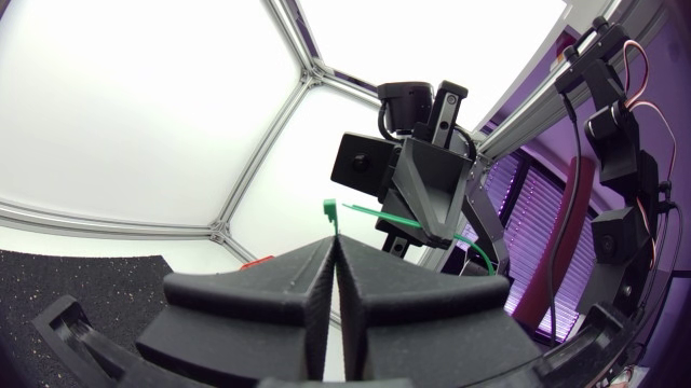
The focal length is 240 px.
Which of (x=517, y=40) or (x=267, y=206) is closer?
(x=517, y=40)

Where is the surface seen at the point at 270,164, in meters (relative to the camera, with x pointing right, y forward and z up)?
(-0.247, 0.910, 0.044)

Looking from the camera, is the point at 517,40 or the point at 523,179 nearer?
the point at 517,40

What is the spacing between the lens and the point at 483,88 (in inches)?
19.91

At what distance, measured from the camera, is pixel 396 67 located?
25.30 inches

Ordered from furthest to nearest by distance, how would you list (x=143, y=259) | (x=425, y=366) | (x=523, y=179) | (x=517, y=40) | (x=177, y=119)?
(x=523, y=179) > (x=177, y=119) > (x=143, y=259) > (x=517, y=40) > (x=425, y=366)

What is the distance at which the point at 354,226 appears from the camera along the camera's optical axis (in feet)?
2.67

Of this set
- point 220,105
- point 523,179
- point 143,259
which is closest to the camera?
point 143,259

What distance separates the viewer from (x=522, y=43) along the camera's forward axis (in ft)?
1.02

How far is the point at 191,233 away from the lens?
2.332 feet

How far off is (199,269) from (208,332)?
2.342 ft

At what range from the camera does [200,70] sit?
19.97 inches

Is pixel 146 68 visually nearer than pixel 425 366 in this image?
No

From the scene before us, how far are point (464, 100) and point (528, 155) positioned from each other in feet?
7.49

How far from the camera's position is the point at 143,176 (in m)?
0.49

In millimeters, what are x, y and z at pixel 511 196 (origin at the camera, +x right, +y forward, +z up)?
(1855, 2100, -219)

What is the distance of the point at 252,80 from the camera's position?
694 mm

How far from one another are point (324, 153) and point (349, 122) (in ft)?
0.48

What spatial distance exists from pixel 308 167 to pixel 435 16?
2.115 feet

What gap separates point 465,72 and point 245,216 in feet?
2.86

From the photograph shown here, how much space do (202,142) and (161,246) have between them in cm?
33.4

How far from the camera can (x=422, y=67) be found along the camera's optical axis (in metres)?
0.58

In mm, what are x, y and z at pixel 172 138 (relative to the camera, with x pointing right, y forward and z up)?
(-428, 535, 98)
